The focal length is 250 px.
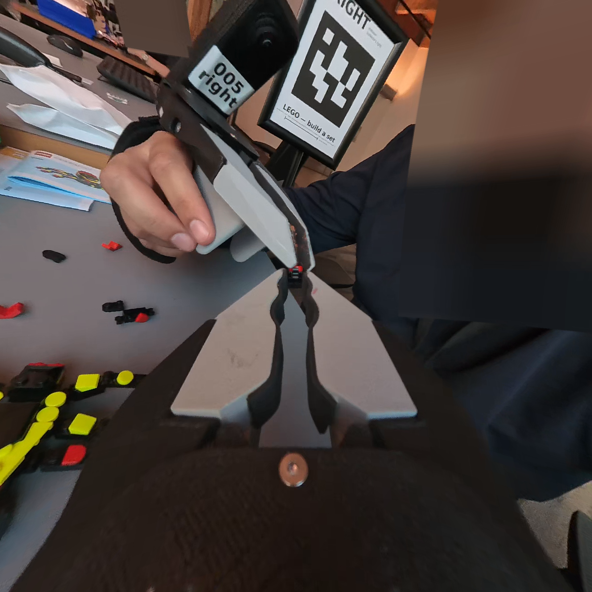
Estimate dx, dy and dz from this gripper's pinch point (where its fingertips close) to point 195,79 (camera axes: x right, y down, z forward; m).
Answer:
(-0.072, -0.140, 0.025)

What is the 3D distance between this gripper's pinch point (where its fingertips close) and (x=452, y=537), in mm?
127

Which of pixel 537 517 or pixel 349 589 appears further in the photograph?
pixel 537 517

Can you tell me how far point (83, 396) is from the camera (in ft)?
0.468

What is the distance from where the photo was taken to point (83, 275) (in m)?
0.220

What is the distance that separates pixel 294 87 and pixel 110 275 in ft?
1.987

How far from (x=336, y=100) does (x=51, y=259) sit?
2.234 ft

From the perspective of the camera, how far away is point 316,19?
0.515 meters

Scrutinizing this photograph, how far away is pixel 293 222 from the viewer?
0.156 meters

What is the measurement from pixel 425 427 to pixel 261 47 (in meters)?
0.235

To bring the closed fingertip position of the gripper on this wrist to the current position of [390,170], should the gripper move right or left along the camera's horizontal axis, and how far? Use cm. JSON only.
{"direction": "right", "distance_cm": 12.6}

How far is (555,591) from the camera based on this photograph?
0.129 feet

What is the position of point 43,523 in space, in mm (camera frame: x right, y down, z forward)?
(-112, 101, 110)

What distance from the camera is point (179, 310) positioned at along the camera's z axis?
234 millimetres

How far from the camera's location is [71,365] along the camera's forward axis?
162 mm

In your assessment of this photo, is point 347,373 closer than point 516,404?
Yes

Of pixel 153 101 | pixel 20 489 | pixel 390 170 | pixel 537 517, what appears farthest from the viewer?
pixel 537 517

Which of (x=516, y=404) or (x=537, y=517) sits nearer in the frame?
(x=516, y=404)

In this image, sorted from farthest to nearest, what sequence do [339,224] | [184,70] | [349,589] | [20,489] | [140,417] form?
[339,224], [184,70], [20,489], [140,417], [349,589]

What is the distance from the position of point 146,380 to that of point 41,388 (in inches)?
4.25

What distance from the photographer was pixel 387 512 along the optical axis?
0.145ft

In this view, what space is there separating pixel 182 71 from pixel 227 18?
4.5 cm

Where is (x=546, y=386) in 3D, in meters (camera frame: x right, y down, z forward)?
(0.223, 0.080, 0.221)

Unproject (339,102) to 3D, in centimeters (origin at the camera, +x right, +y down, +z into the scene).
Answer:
(10.8, -48.3, 61.9)

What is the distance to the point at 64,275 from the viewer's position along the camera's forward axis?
212 millimetres

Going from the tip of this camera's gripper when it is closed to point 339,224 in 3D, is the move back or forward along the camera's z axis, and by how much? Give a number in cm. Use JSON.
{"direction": "forward", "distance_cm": 24.3}

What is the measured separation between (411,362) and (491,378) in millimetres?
228
